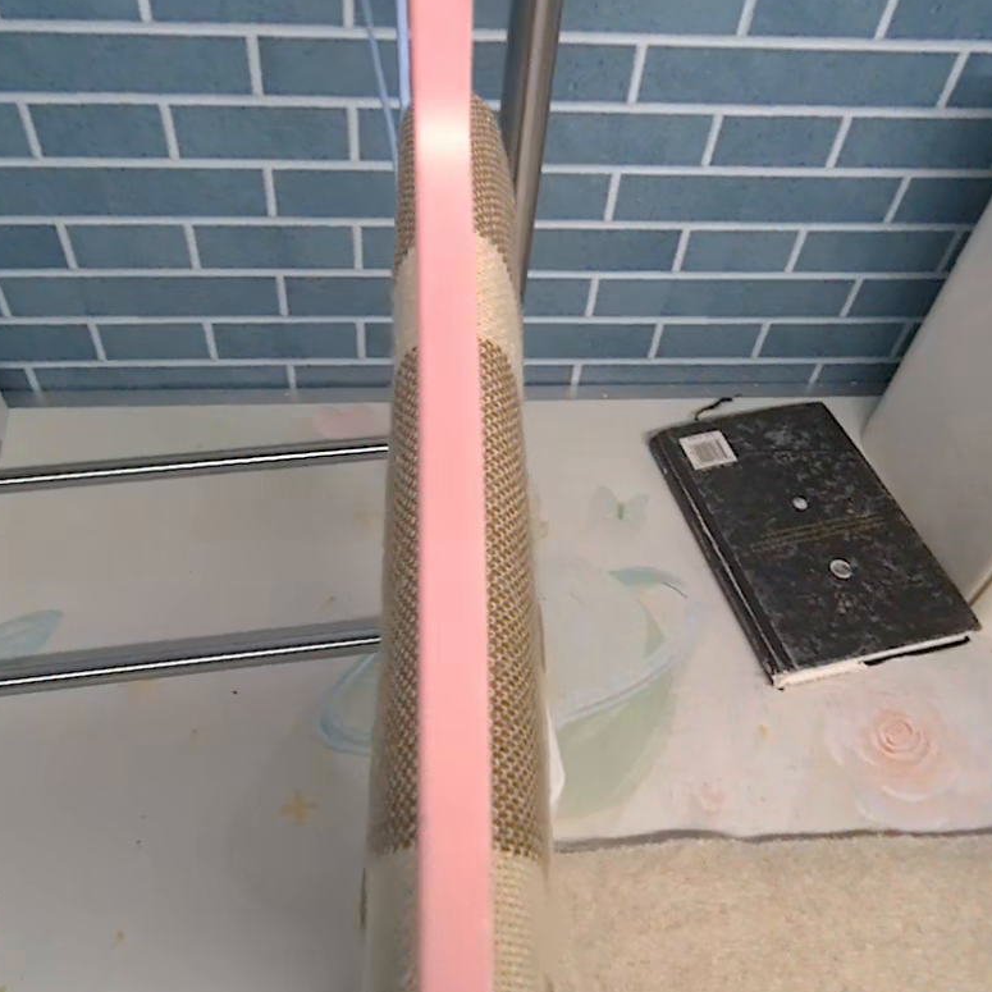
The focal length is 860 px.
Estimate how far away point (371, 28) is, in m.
0.55
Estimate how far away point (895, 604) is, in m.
0.59
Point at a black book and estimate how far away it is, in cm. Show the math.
Position in the image: (839, 593)
Opposite edges: (749, 412), (878, 660)
Apparent span = sqrt((878 - 749)**2 + (660 - 412)**2) = 280 px
True span ~ 20.8 cm
Depth = focal length * true span / apparent span = 860 * 20.8 / 280 = 63.9 cm
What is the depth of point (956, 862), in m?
0.50
